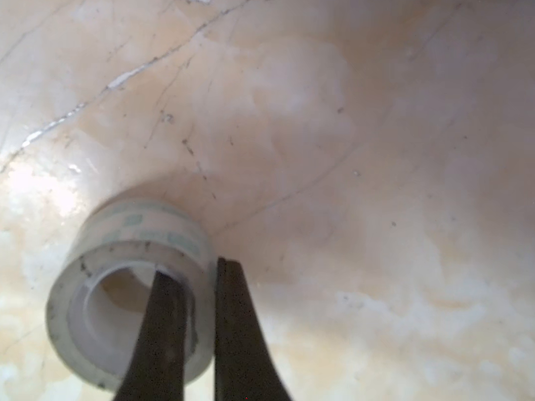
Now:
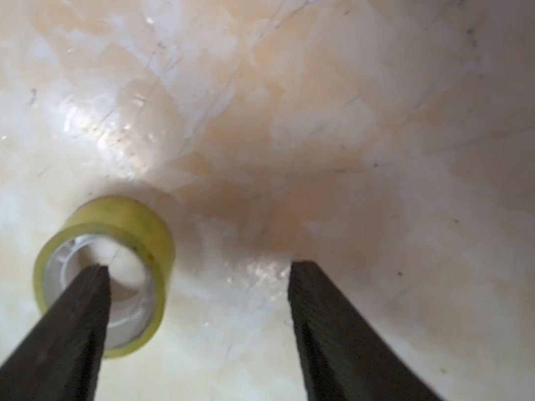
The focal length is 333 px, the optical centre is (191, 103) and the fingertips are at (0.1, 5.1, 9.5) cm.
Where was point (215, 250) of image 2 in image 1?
[1, 395]
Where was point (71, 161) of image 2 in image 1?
out of view
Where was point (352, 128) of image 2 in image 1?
[101, 248]
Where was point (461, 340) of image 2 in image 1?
out of view
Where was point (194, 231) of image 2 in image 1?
out of view
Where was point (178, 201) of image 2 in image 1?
out of view
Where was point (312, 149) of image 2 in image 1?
[69, 277]
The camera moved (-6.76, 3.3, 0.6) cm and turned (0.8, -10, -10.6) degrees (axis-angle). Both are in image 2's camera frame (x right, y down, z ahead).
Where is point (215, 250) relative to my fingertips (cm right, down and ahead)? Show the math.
In image 1: (1, 395)
Lens distortion: small
Corrected for the turn = (1, 395) rotated by (-0.8, 10, 10.6) degrees = (25, 345)
Shift in x = 25 - 215 = -190 px
Pixels from centre = 25 - 191 = -166 px
Depth = (focal length × move right - pixels from centre × move ahead) / shift = (333 × (-6.76) - (-166) × 0.6) / (-190) = (-2251.08 - (-99.6)) / (-190) = -2151.48 / (-190) = 11.3 cm
Right of the camera ≈ 0.8 cm
Down from the camera ≈ 4.6 cm
Offset = (right, down, depth) - fingertips = (0.8, 4.6, 11.3) - (0.1, 5.1, 9.5) = (0.7, -0.5, 1.8) cm
Would the fingertips close on that exact spot? no
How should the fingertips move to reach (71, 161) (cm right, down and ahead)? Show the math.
In image 1: out of view, so can't triangulate
Depth by eye ≈ 11.5 cm
Right of the camera = (x - centre x) × depth / focal length = (71 - 191) × 11.5 / 333 = -4.1 cm
Down from the camera = (y - centre y) × depth / focal length = (161 - 103) × 11.5 / 333 = 2.0 cm
Offset = (right, down, depth) - fingertips = (-4.1, 2.0, 11.5) - (0.1, 5.1, 9.5) = (-4.2, -3.1, 2.0) cm
Would the fingertips close on that exact spot? no
